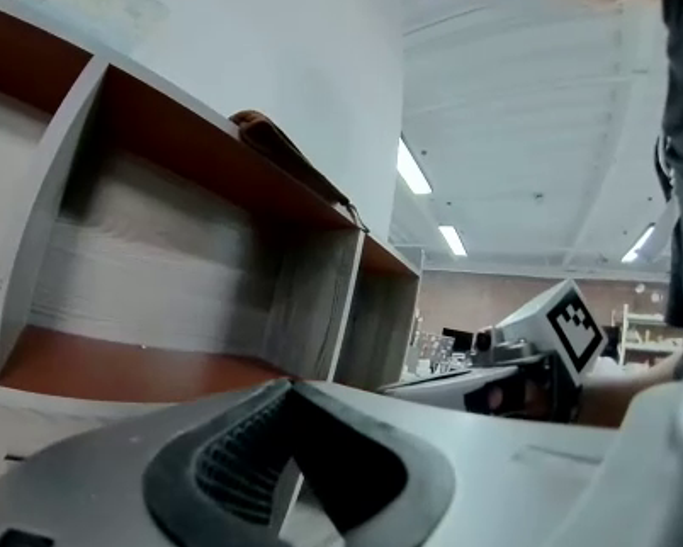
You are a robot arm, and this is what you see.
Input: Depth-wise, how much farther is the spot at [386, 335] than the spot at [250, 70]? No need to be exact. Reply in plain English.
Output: Something like 9 inches.
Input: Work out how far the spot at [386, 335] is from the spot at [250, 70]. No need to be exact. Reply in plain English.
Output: They're about 21 inches apart.
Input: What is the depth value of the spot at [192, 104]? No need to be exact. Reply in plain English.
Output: The depth is 5 inches.
